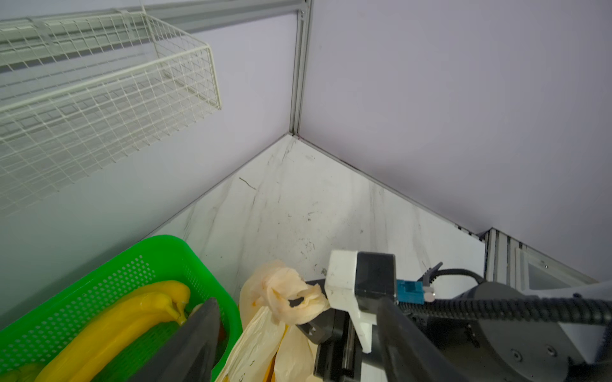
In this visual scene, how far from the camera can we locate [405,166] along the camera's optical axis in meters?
0.690

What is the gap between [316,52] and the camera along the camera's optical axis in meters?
0.664

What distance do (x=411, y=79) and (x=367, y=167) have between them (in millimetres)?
297

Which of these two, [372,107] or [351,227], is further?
[372,107]

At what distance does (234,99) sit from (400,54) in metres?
0.438

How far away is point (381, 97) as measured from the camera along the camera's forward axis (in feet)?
2.045

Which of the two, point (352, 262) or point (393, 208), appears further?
point (393, 208)

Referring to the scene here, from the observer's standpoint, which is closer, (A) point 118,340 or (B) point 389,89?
(A) point 118,340

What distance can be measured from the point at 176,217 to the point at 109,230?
0.131 metres

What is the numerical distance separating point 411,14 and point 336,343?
627mm

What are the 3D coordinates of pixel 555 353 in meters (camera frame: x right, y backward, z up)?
(0.159, -0.133, -0.096)

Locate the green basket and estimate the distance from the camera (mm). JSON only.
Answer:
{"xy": [158, 239], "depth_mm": 409}

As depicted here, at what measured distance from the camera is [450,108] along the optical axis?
542mm

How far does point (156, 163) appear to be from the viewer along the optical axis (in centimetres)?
46.7

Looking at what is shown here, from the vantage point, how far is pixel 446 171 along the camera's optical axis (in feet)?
2.051

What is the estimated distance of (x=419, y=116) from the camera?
0.592 m

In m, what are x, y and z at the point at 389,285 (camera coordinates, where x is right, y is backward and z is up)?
(0.055, -0.133, -0.056)

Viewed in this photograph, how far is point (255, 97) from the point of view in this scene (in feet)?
2.058
